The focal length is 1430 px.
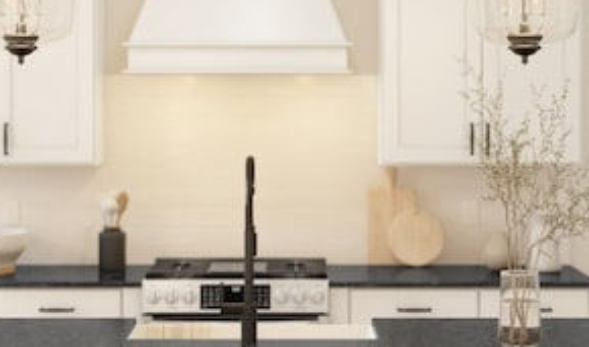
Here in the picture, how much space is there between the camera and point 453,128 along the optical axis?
6.20 metres

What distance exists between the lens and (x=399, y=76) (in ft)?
20.3

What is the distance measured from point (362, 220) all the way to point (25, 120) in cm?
158

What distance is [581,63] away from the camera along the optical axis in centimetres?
632

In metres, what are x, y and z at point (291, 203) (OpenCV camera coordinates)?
(-0.01, 0.14, 6.57)

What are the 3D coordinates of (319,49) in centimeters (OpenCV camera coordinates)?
(11, -53, 607)

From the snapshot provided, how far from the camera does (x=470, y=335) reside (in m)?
4.42

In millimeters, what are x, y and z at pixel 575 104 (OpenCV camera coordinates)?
(1223, -300, 6204)

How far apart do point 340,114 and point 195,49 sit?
84cm

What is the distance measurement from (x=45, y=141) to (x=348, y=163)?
1.38m

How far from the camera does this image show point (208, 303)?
19.5 feet

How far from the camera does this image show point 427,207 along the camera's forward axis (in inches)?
259

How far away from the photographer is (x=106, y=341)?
4.32m

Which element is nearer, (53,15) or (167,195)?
(53,15)

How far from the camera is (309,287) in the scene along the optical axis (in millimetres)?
5928

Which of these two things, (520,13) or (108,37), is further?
(108,37)

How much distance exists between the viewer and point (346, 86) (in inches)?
258

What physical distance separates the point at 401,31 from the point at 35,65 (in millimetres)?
1598

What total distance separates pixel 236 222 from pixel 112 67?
0.90m

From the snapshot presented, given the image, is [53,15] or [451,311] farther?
[451,311]

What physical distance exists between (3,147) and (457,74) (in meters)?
2.00
